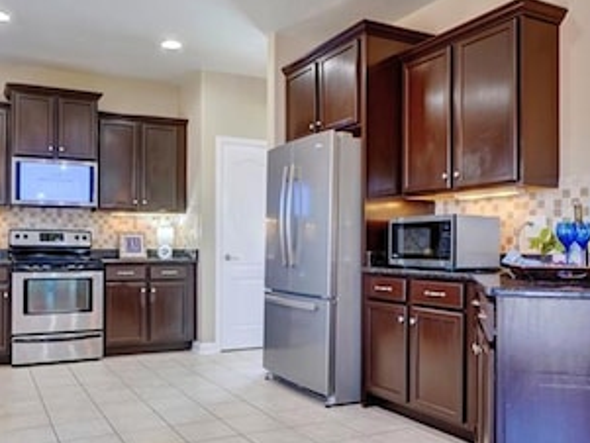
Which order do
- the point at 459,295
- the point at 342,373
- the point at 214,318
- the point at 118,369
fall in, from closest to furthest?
the point at 459,295, the point at 342,373, the point at 118,369, the point at 214,318

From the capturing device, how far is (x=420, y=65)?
3933 mm

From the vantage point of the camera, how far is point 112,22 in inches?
178

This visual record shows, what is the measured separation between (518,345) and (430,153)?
80.1 inches

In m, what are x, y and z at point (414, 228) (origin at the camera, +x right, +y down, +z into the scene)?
(0.74, 0.05, 3.70)

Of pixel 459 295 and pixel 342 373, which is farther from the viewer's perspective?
pixel 342 373

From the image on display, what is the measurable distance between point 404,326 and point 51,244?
11.3ft

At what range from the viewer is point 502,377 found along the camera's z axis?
2.01 meters

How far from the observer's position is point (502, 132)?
3.36 metres

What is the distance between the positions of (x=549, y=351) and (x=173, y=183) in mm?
4564

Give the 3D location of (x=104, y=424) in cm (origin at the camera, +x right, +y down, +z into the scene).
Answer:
(-113, 120, 330)

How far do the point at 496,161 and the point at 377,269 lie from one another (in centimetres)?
99

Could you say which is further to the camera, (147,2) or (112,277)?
(112,277)

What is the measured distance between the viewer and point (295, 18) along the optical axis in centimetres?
458

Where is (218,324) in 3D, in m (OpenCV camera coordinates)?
(-0.77, 1.02, 5.62)

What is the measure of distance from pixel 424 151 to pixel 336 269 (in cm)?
96

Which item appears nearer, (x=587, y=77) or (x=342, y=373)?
(x=587, y=77)

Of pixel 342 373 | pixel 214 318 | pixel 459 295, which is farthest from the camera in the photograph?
pixel 214 318

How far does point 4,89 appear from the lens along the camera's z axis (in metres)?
5.27

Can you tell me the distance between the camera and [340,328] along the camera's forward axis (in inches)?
154

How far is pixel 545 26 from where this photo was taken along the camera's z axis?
337 centimetres

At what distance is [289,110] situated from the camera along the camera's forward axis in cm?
477

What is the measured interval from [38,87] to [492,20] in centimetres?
397
